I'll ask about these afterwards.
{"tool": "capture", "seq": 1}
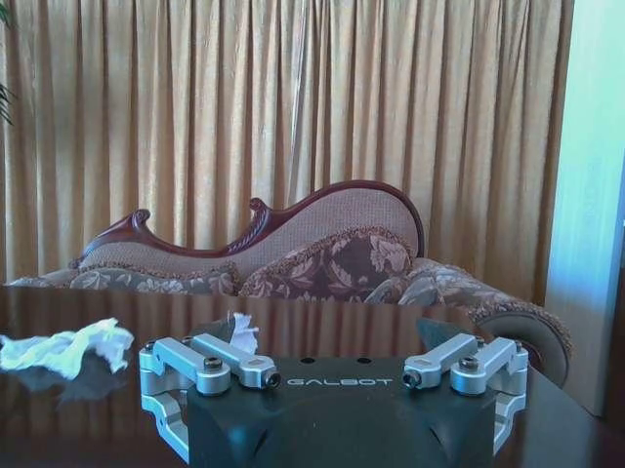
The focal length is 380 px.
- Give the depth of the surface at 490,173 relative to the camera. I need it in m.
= 2.32
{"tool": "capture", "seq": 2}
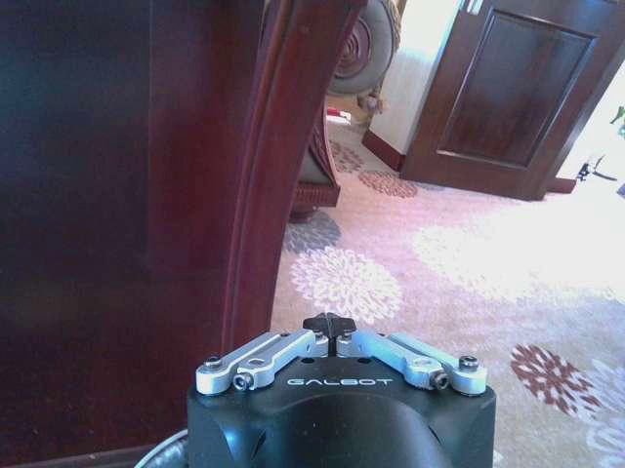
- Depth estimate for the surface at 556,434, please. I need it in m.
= 0.81
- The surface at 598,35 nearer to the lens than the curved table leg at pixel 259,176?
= No.
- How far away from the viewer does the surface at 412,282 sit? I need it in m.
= 1.17
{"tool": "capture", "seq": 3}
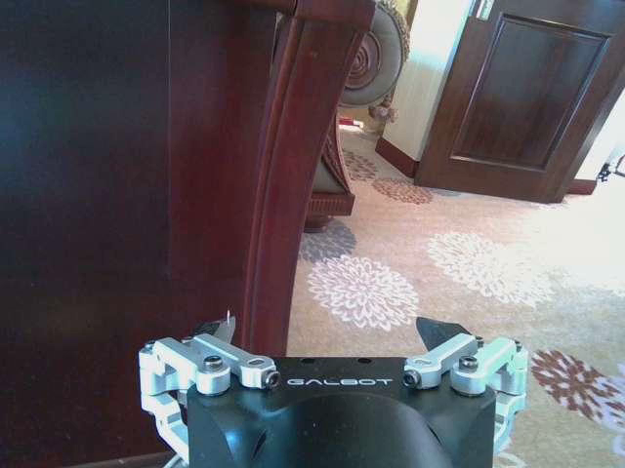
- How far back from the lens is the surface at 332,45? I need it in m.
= 0.34
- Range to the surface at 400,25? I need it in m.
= 1.04
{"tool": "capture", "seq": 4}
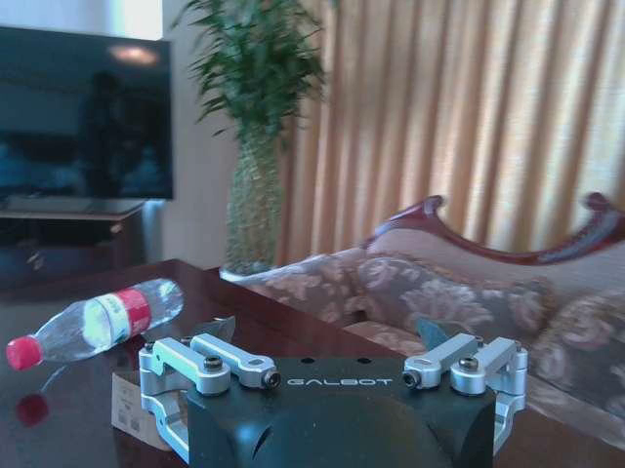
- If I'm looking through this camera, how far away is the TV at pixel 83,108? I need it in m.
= 2.16
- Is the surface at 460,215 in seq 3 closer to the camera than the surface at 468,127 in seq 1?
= Yes.
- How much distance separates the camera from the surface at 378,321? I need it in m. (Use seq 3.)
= 1.01
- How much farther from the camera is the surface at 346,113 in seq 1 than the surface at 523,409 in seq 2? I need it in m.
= 1.47
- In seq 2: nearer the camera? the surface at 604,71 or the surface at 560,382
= surface at 560,382
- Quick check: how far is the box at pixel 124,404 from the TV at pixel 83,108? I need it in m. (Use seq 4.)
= 2.32
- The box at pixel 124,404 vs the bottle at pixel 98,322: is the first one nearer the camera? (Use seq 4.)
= Yes.
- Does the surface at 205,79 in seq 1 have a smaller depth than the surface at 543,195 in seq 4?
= No.
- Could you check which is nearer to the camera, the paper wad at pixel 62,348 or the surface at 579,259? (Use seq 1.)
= paper wad at pixel 62,348
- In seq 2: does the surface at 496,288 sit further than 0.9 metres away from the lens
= Yes.
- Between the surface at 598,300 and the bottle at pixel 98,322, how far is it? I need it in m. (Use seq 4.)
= 1.28
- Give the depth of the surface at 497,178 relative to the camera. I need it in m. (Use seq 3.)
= 1.95
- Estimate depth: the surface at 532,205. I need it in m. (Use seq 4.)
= 1.86
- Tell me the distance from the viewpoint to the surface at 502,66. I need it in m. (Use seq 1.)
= 2.29
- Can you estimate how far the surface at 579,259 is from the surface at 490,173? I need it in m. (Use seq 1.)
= 0.77
